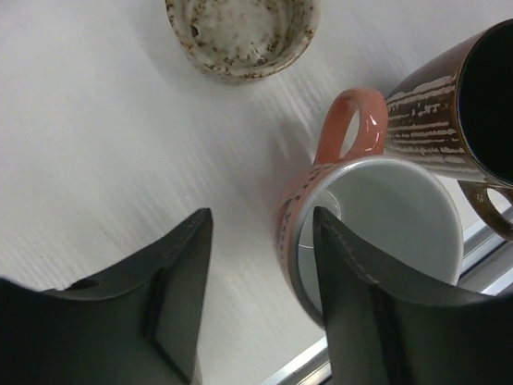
Looking at this frame, how far are the fingertips from the speckled beige cup @ (x=242, y=8)? Use millimetres. Roughly is fine.
Answer: 119
Tell me the sideways offset of the black cup @ (x=504, y=101) relative to the end effector. Use millimetres. Roughly is fine.
Answer: 119 to the right
How far is the black cup @ (x=504, y=101) from me, looking through this camera? Use millimetres. Roughly is fine.
Answer: 175
